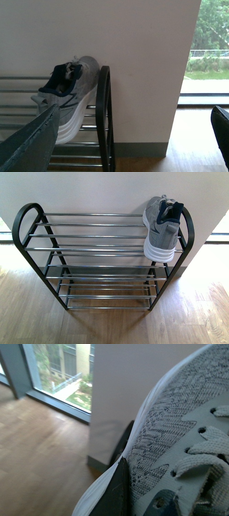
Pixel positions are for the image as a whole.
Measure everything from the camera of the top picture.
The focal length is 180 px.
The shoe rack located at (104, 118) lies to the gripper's left.
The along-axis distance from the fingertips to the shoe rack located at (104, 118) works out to 22.2 centimeters.
